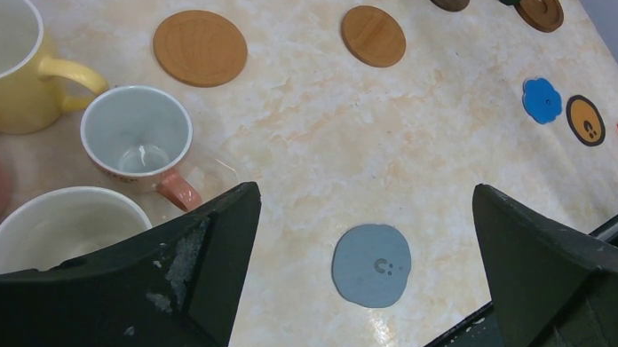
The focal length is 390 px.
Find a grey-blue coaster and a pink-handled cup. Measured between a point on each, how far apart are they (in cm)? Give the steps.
Grey-blue coaster: pixel (371, 268), depth: about 38.7 cm
Pink-handled cup: pixel (136, 126), depth: about 31.2 cm
Gap in the image plane: about 23.9 cm
Depth gap = 38.7 - 31.2 = 7.5 cm
Total distance = sqrt(gap in the image plane^2 + depth gap^2) = sqrt(23.9^2 + 7.5^2) = 25.0 cm
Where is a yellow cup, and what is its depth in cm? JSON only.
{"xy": [26, 100], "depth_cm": 26.2}
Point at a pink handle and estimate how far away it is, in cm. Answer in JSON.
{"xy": [178, 191], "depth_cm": 27.8}
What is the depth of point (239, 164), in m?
0.373
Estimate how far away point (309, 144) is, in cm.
41.0
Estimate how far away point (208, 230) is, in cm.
10.1
